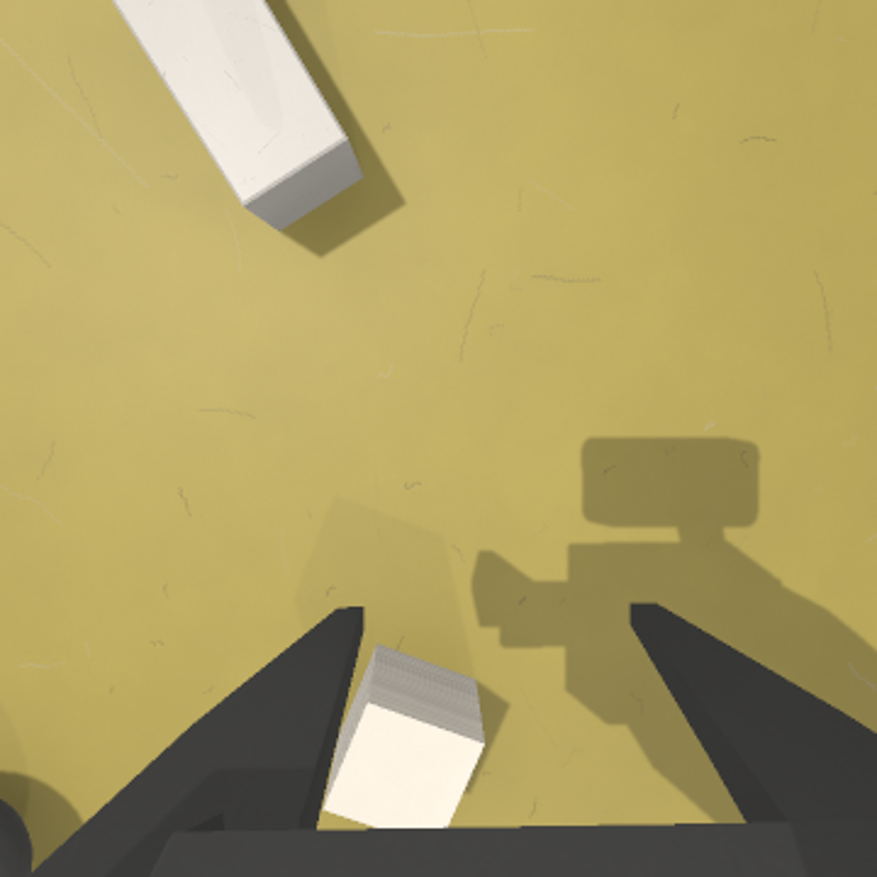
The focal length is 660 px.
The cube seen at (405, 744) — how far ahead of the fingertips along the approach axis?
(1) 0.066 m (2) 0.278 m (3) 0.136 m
1
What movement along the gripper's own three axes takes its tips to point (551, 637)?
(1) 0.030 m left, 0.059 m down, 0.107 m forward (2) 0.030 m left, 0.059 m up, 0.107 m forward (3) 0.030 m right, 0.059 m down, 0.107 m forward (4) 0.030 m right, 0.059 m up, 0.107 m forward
3
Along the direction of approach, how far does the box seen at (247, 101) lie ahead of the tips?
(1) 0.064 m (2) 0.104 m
1
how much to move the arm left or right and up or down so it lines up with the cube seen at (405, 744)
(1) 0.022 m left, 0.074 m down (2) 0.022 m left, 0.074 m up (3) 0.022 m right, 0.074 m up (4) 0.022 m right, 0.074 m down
1
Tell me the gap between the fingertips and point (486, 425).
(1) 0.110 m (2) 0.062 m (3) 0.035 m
1
